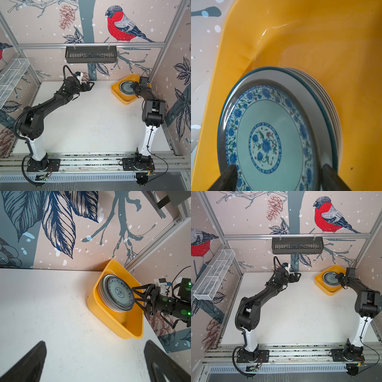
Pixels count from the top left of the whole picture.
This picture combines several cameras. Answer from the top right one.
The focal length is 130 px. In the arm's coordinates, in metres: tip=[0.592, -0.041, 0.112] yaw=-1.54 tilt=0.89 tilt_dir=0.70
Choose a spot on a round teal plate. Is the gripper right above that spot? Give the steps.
Round teal plate: pixel (269, 141)
Going straight down, the gripper lands at: (296, 161)
Gap right in the image ≈ -0.037 m
Gap up in the image ≈ 0.015 m
Image right, in the arm's axes = (cos(yaw), sin(yaw)) = (cos(-1.54), sin(-1.54)) = (0.031, -1.000)
Image up, in the arm's axes = (-sin(yaw), cos(yaw)) = (1.000, 0.031)
Move = gap right · image right + gap up · image up = -0.037 · (0.031, -1.000) + 0.015 · (1.000, 0.031) = (0.014, 0.037) m
Goal = tip + move = (0.592, -0.041) + (0.014, 0.037) = (0.606, -0.004) m
Distance to move = √(0.014² + 0.037²) = 0.040 m
Lined up (within 0.02 m)? 0.040 ≥ 0.02, so no
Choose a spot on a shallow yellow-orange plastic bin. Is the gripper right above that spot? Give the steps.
Shallow yellow-orange plastic bin: pixel (371, 66)
Going straight down, the gripper lands at: (296, 161)
Gap right in the image ≈ 0.067 m
Gap up in the image ≈ 0.092 m
Image right, in the arm's axes = (cos(yaw), sin(yaw)) = (cos(-1.54), sin(-1.54)) = (0.031, -1.000)
Image up, in the arm's axes = (-sin(yaw), cos(yaw)) = (1.000, 0.031)
Move = gap right · image right + gap up · image up = 0.067 · (0.031, -1.000) + 0.092 · (1.000, 0.031) = (0.094, -0.064) m
Goal = tip + move = (0.592, -0.041) + (0.094, -0.064) = (0.686, -0.105) m
Distance to move = √(0.094² + (-0.064)²) = 0.114 m
Lined up (within 0.02 m)? 0.114 ≥ 0.02, so no
